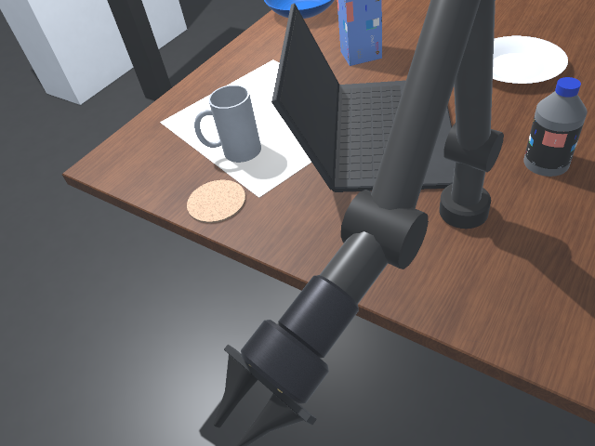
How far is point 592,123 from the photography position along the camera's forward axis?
2.901 feet

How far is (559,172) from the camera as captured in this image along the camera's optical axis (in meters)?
0.806

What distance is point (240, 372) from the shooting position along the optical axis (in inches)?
17.01

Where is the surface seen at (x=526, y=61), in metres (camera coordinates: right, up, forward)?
(0.451, 0.318, 1.027)

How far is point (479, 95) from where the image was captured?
1.900ft

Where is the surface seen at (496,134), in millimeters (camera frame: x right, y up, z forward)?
(252, 112, 659)

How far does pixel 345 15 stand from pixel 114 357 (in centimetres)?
103.9

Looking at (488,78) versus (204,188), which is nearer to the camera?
(488,78)

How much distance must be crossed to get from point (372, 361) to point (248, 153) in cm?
66.3

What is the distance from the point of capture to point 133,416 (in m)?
1.281

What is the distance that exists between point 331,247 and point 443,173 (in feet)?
0.736

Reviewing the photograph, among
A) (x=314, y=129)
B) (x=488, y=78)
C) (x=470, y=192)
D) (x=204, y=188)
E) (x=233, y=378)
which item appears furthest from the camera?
(x=204, y=188)

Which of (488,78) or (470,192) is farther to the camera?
(470,192)

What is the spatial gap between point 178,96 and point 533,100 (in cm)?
70.1

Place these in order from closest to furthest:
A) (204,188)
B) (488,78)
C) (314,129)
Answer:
(488,78) → (314,129) → (204,188)

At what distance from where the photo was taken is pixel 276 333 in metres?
0.414

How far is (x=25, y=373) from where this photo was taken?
55.34 inches

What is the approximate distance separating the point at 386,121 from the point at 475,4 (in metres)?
0.499

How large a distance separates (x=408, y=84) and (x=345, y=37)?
68.1 centimetres

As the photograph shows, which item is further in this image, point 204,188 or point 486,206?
point 204,188

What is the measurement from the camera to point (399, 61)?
1093 millimetres

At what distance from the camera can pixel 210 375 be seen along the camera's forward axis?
1331mm

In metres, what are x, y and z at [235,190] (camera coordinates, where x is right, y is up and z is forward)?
(-0.104, 0.054, 0.874)
